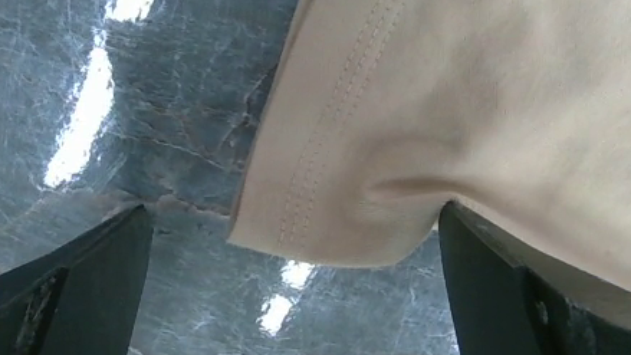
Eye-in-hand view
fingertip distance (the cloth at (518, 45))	7.6 centimetres
